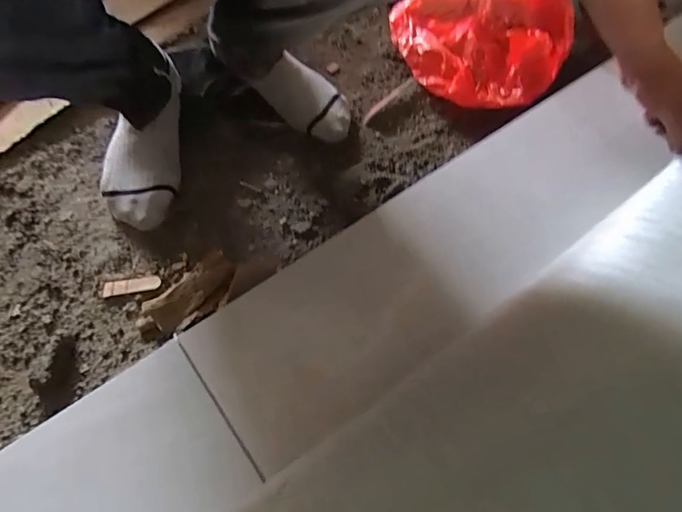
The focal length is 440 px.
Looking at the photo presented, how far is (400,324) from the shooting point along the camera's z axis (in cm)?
52.8

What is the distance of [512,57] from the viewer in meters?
0.788

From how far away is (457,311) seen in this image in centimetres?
48.5

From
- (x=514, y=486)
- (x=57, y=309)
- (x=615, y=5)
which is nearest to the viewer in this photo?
(x=514, y=486)

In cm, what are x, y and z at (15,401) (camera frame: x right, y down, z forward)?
(-36.9, 16.7, 52.3)

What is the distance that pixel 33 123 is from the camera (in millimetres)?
737

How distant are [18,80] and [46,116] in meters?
0.468

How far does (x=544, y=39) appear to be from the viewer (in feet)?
2.552

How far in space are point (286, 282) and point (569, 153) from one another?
476 mm

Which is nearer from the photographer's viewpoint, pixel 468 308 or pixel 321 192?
pixel 468 308

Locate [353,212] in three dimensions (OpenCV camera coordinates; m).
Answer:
(0.019, -0.062, 0.632)

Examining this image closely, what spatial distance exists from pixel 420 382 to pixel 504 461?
12.0 centimetres

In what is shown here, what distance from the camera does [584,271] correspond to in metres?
0.400

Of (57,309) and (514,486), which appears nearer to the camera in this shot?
(514,486)

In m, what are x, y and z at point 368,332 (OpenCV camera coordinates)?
(0.037, 0.096, 0.547)

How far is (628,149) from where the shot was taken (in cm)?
61.7

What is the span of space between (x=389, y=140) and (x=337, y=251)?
0.234 metres

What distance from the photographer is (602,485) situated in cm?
36.3

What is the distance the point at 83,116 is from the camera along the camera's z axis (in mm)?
757

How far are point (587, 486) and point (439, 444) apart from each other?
0.508ft

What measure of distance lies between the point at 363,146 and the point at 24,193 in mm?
506

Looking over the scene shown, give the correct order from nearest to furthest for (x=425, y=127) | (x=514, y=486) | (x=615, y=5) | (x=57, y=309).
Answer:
(x=514, y=486)
(x=615, y=5)
(x=57, y=309)
(x=425, y=127)

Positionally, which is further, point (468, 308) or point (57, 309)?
point (57, 309)
